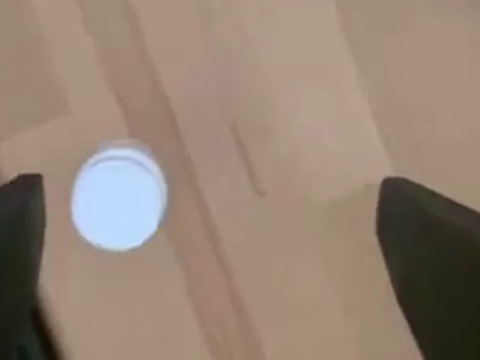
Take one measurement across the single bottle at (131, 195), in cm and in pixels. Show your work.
Actual size ~ 3.8 cm
Opposite edges: (71, 195), (167, 195)
Size in the image = 167 - 71 = 96 px
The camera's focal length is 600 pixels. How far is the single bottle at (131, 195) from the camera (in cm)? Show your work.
Depth = focal length * actual size / size in the image = 600 * 3.8 / 96 = 23.8 cm
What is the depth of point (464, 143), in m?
0.304
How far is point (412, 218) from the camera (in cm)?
9.1
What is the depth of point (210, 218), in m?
0.307
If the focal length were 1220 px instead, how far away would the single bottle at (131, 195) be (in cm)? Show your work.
Depth = focal length * actual size / size in the image = 1220 * 3.8 / 96 = 48.3 cm
